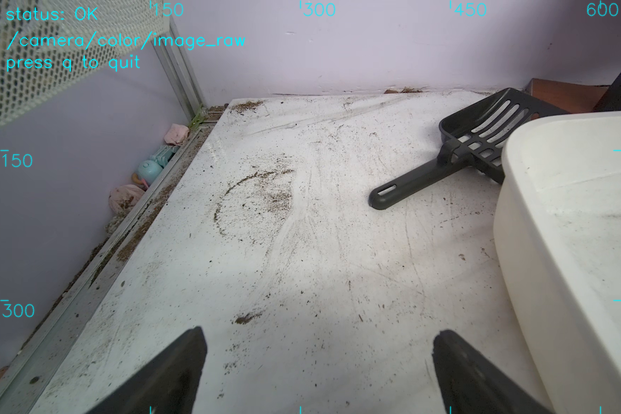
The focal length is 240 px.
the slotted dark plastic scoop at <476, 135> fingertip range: 12.4 inches
